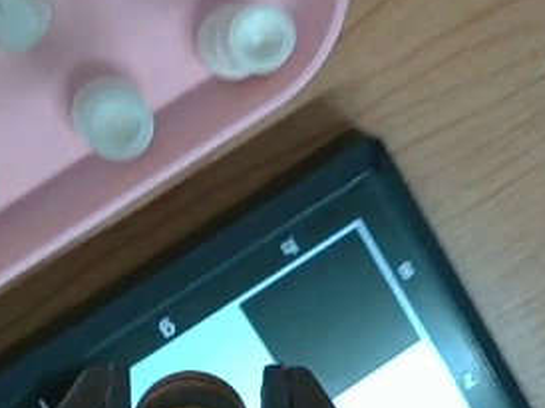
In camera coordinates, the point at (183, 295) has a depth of 0.169 meters.
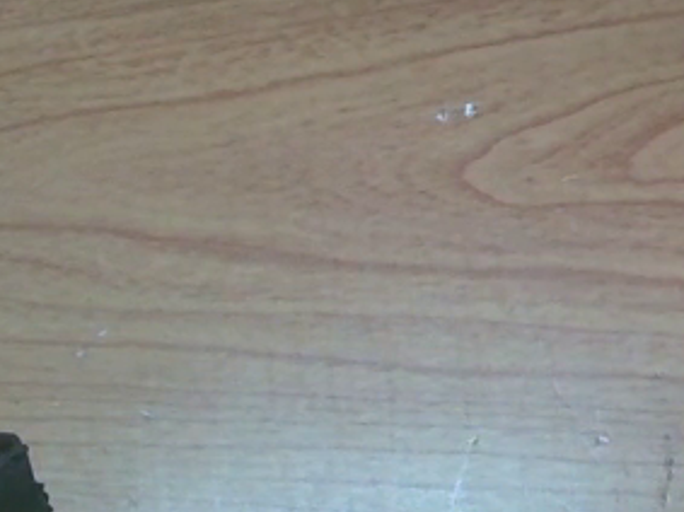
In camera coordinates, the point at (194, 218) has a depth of 0.166 meters.
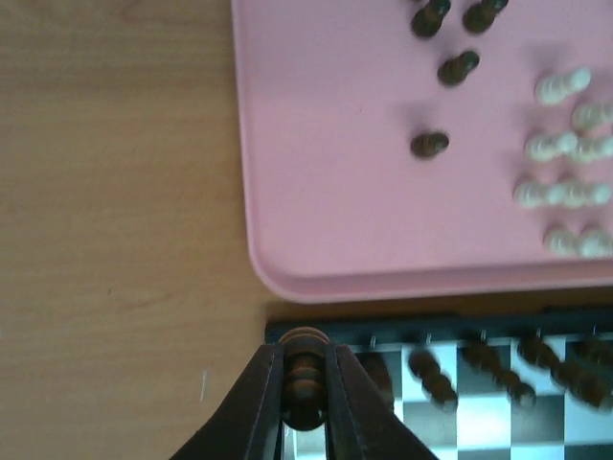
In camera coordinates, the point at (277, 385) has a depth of 0.075 meters.
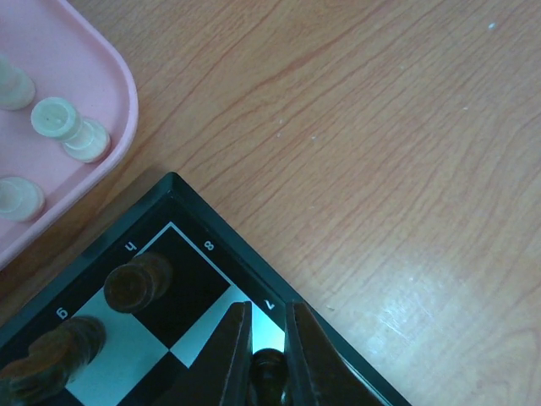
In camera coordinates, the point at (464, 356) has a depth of 0.151 meters.
